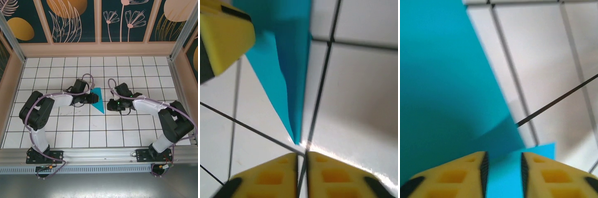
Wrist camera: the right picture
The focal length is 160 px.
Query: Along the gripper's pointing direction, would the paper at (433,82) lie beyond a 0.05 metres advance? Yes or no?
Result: No
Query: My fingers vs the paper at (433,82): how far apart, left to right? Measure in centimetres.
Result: Left: 4.5 centimetres
